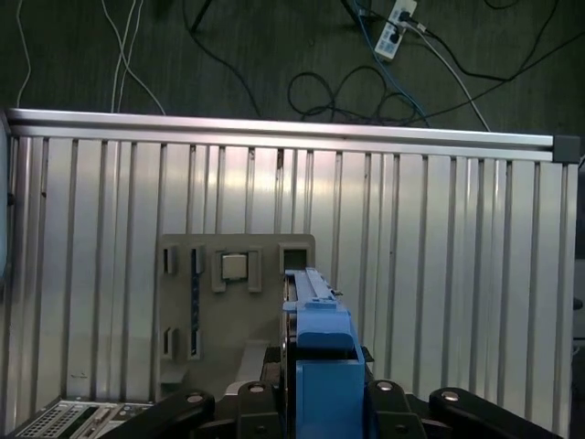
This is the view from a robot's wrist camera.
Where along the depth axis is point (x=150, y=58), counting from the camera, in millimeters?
1341
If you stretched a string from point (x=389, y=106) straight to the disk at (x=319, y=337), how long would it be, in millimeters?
1381
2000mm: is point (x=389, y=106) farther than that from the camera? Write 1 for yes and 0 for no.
0
